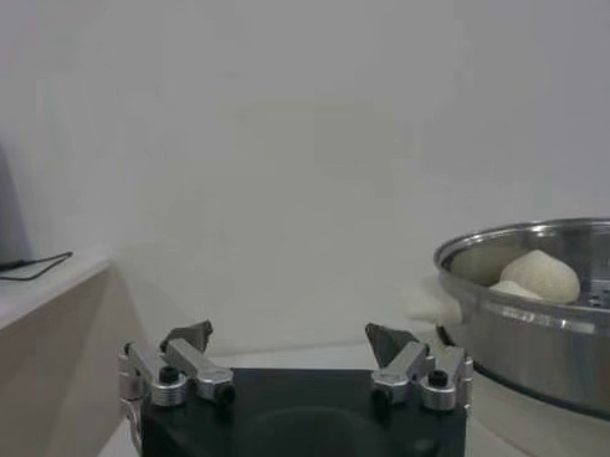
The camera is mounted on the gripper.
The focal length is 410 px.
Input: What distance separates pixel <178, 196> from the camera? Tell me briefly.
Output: 27.6 in or so.
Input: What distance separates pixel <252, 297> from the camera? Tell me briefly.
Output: 28.4 in or so.
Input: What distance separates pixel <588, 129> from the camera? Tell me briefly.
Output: 25.6 in or so.
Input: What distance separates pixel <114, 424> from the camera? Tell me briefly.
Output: 31.0 in or so.
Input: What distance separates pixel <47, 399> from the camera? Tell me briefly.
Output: 30.7 in or so.
